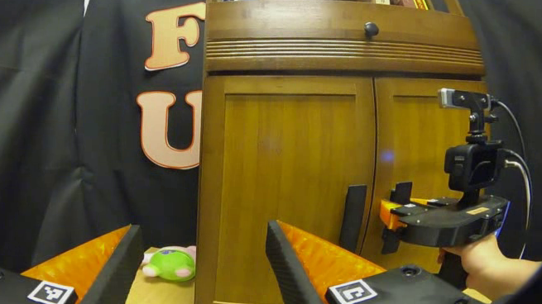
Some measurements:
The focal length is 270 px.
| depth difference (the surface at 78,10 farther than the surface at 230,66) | 40 cm. |
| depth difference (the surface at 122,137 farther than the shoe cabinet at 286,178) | 52 cm. |
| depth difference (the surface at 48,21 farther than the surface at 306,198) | 20 cm. |
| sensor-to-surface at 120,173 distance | 96 cm. |
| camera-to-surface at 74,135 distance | 84 cm. |
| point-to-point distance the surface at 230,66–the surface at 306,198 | 28 cm. |
